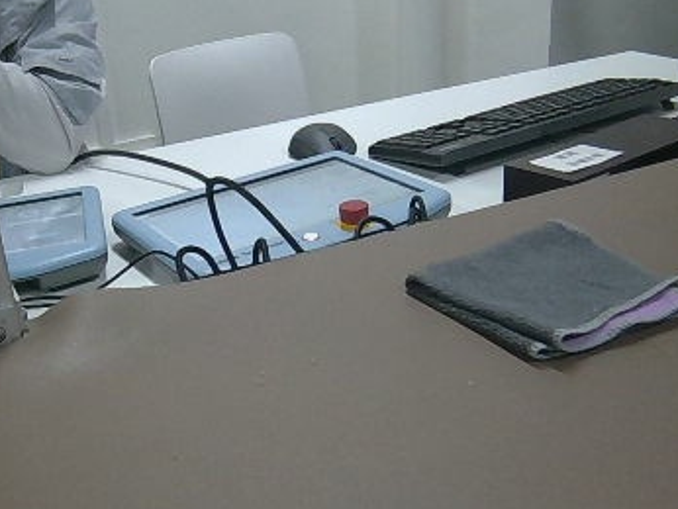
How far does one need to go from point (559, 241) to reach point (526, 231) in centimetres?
2.5

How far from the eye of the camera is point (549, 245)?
58.9 cm

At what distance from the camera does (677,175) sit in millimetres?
733

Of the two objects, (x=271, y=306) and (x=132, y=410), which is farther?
(x=271, y=306)

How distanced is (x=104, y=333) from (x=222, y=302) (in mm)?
76

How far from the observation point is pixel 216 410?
1.478ft

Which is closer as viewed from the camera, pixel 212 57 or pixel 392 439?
pixel 392 439

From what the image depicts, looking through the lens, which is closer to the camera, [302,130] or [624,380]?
[624,380]

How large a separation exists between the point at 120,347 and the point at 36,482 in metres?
0.13

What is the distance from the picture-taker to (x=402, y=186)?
0.96 meters

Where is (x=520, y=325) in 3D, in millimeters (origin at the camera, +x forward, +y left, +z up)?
(498, -96, -38)

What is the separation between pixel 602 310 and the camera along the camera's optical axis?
20.10 inches

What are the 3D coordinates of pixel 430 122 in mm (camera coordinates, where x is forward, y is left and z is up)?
(1292, -124, 182)

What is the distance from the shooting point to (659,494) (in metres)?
0.38

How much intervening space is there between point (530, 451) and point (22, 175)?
36.46 inches

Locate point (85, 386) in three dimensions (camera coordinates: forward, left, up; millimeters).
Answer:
(476, 136, -71)

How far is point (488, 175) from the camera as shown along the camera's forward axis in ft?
3.48

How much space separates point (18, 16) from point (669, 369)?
1.02 m

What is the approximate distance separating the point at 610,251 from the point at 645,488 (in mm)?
224

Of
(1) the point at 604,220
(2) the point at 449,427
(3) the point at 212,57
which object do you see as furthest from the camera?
(3) the point at 212,57

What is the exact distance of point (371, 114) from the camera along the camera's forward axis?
1343mm

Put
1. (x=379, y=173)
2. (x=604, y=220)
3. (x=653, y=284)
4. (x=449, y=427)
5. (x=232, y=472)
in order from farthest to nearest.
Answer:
1. (x=379, y=173)
2. (x=604, y=220)
3. (x=653, y=284)
4. (x=449, y=427)
5. (x=232, y=472)

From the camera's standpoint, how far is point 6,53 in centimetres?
121.2
